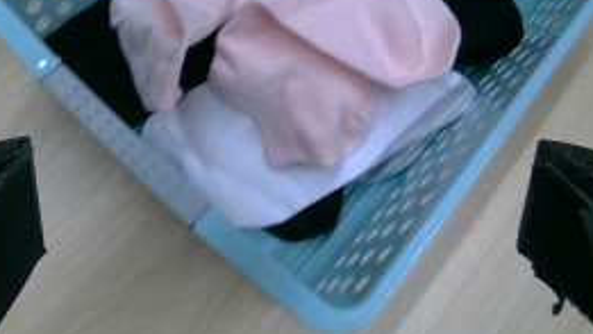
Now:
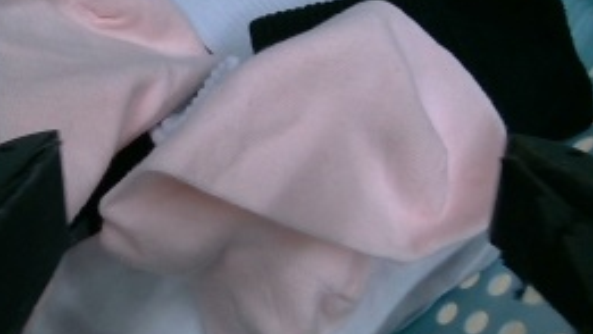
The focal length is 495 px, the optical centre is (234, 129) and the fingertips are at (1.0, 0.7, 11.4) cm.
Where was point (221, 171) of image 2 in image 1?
[288, 13]
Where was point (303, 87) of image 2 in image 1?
out of view
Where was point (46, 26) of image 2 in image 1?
out of view
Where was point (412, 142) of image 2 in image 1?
[398, 21]
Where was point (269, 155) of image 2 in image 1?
[314, 13]
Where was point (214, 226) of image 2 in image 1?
[281, 58]
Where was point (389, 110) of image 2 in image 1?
[384, 3]
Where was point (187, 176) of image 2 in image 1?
[271, 8]
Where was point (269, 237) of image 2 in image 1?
[312, 70]
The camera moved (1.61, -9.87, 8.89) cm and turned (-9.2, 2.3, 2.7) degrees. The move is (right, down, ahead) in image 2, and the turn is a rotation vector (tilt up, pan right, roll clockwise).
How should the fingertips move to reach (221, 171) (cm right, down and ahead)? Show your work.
Same point in image 1: (288, 13)
Lens distortion: small
Without the rotation = (288, 13) rotated by (9.2, -2.3, -2.7) degrees = (263, -76)
Parallax in y = -76 - 171 = -247 px
Pixels from centre = -76 - 129 = -205 px
Depth = (focal length * move down - pixels from centre * move ahead) / parallax = (495 * (-9.87) - (-205) * 8.89) / (-247) = (-4885.65 - (-1822.45)) / (-247) = -3063.2 / (-247) = 12.4 cm
Right of the camera = (x - centre x) * depth / focal length = (221 - 234) * 12.4 / 495 = -0.3 cm
Down from the camera = (y - centre y) * depth / focal length = (171 - 129) * 12.4 / 495 = 1.1 cm
From the fingertips = (right, down, depth) - fingertips = (-0.3, 1.1, 12.4) - (1.0, 0.7, 11.4) = (-1.3, 0.4, 1.0) cm
Between the fingers? maybe
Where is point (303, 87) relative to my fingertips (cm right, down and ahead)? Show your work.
Same point in image 1: out of view, so can't triangulate
Estimated depth ~ 13.6 cm
Right of the camera = (x - centre x) * depth / focal length = (303 - 234) * 13.6 / 495 = 1.9 cm
Down from the camera = (y - centre y) * depth / focal length = (87 - 129) * 13.6 / 495 = -1.2 cm
From the fingertips = (right, down, depth) - fingertips = (1.9, -1.2, 13.6) - (1.0, 0.7, 11.4) = (0.9, -1.9, 2.2) cm
Between the fingers? no
